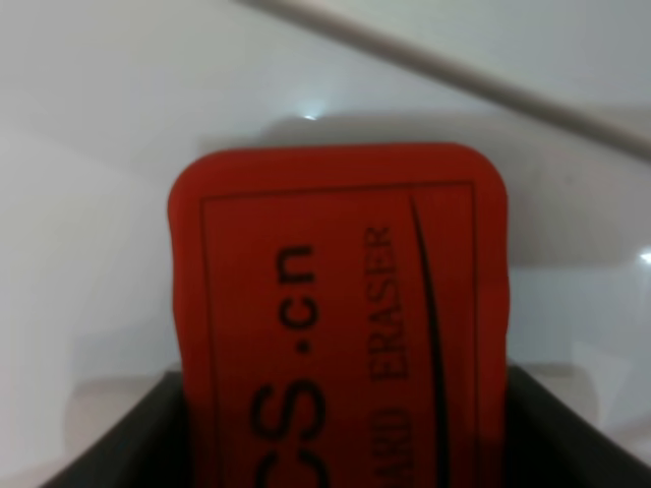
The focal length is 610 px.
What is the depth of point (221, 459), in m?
0.101
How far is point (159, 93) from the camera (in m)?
0.110
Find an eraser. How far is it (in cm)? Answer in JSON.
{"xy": [337, 305], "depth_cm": 9.9}
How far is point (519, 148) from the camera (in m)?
0.116
